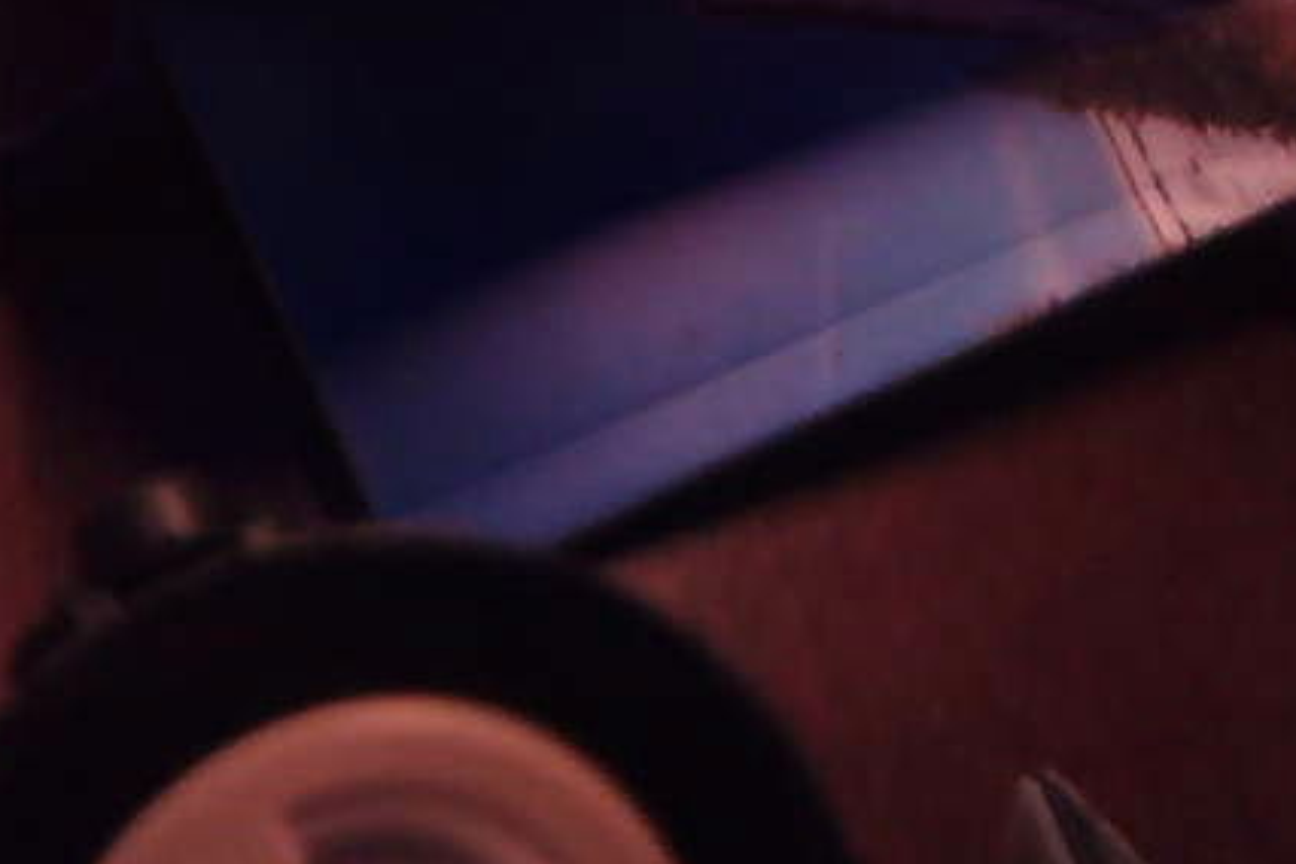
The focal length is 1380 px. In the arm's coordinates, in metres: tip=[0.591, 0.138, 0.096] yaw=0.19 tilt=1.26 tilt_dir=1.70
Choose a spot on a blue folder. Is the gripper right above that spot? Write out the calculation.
Blue folder: at (752, 263)
Spot straight below the gripper: (487, 792)
Offset right in the picture ~ 0.026 m
Offset up in the picture ~ 0.066 m
Picture right, in the arm's axes = (cos(yaw), sin(yaw)) = (cos(0.19), sin(0.19)) = (0.982, 0.189)
Picture up, in the arm's axes = (-sin(yaw), cos(yaw)) = (-0.189, 0.982)
Move = offset right * picture right + offset up * picture up = 0.026 * (0.982, 0.189) + 0.066 * (-0.189, 0.982) = (0.013, 0.070) m
Goal = tip + move = (0.591, 0.138) + (0.013, 0.070) = (0.604, 0.208) m
Length of the move = sqrt(0.013**2 + 0.070**2) = 0.071 m
Lined up (within 0.02 m)? 0.071 >= 0.02, so no
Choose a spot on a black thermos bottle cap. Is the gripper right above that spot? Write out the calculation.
Black thermos bottle cap: at (390, 810)
Spot straight below the gripper: (487, 792)
Offset right in the picture ~ -0.006 m
Offset up in the picture ~ -0.006 m
Picture right, in the arm's axes = (cos(yaw), sin(yaw)) = (cos(0.19), sin(0.19)) = (0.982, 0.189)
Picture up, in the arm's axes = (-sin(yaw), cos(yaw)) = (-0.189, 0.982)
Move = offset right * picture right + offset up * picture up = -0.006 * (0.982, 0.189) + (-0.006) * (-0.189, 0.982) = (-0.005, -0.007) m
Goal = tip + move = (0.591, 0.138) + (-0.005, -0.007) = (0.586, 0.131) m
Length of the move = sqrt((-0.005)**2 + (-0.007)**2) = 0.009 m
Lined up (within 0.02 m)? 0.009 < 0.02, so yes
